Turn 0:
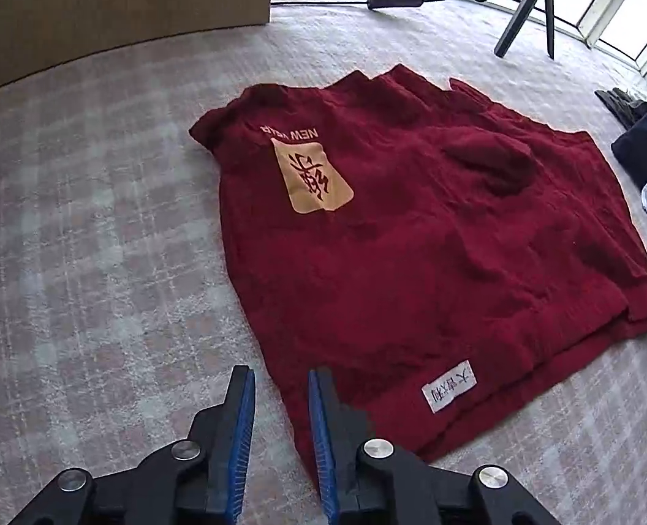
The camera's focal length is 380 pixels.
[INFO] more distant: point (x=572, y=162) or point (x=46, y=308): point (x=572, y=162)
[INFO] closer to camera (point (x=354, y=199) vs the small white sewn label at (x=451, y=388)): small white sewn label at (x=451, y=388)
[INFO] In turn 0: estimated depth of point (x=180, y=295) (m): 0.160
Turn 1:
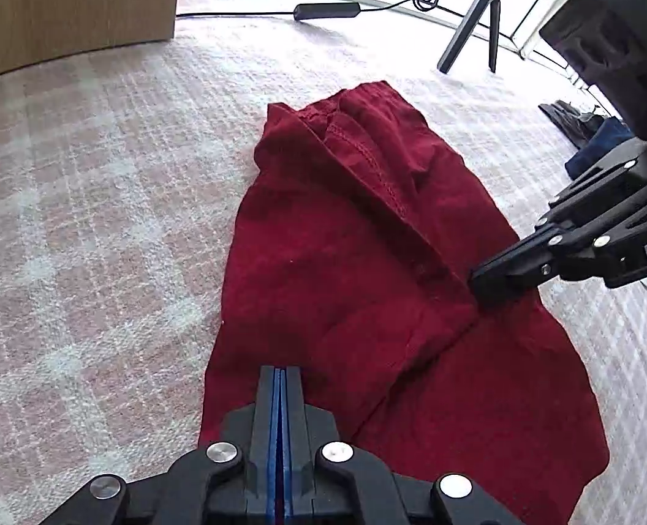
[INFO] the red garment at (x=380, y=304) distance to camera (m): 0.143
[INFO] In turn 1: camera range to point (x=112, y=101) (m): 0.165
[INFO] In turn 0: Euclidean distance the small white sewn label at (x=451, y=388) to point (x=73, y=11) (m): 0.334
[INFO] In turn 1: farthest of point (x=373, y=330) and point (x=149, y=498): point (x=373, y=330)
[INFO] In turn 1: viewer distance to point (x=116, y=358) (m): 0.105
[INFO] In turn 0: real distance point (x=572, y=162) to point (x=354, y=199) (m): 0.252
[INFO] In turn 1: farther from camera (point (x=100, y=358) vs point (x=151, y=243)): point (x=151, y=243)
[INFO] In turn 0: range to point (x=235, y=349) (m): 0.156
